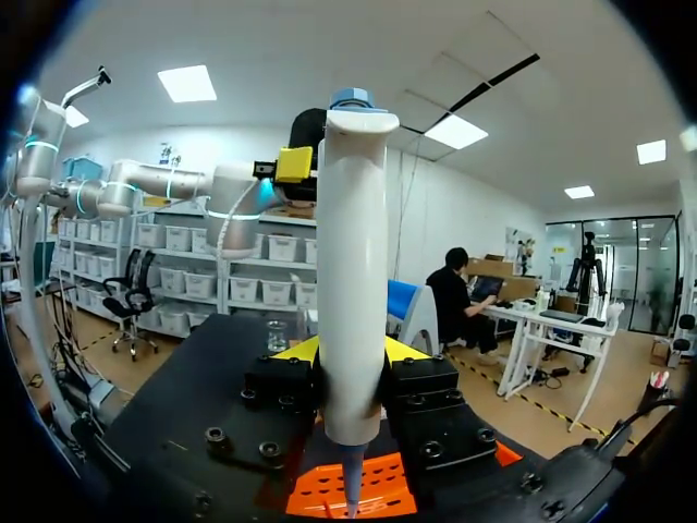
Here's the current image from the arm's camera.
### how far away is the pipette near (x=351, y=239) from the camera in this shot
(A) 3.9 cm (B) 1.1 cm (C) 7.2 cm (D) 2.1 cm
C

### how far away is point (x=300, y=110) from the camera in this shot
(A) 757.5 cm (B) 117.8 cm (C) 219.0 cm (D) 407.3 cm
C

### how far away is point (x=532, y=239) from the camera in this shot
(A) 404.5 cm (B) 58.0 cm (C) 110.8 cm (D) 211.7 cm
A

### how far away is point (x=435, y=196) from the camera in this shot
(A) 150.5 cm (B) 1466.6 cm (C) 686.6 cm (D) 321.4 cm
D

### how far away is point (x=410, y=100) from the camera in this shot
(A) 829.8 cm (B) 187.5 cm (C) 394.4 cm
B

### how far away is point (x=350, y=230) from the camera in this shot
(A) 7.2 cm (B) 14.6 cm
A

